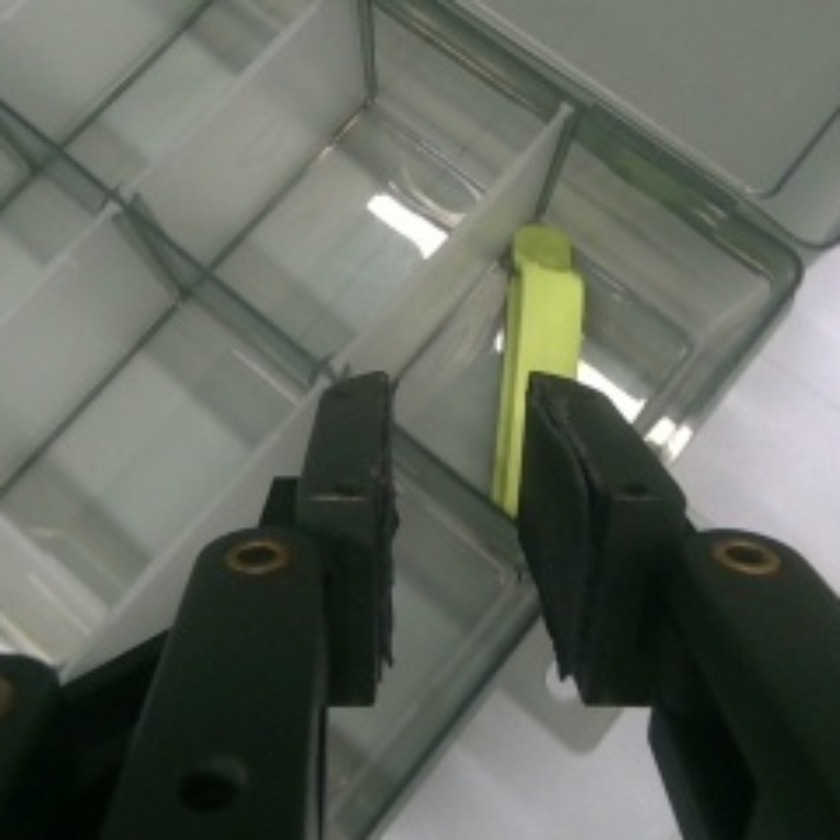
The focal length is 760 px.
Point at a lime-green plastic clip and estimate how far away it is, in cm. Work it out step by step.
Location: (544, 288)
Edge pixels: (506, 367), (575, 373)
Size in the image = sqrt((575 - 506)^2 + (373 - 367)^2) = 69 px
Real size: about 1.4 cm
Depth = focal length * real size / size in the image = 760 * 1.4 / 69 = 15.4 cm
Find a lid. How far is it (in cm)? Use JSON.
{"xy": [789, 89], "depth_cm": 17.3}
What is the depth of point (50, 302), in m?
0.132
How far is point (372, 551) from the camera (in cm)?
7.5
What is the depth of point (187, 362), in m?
0.165
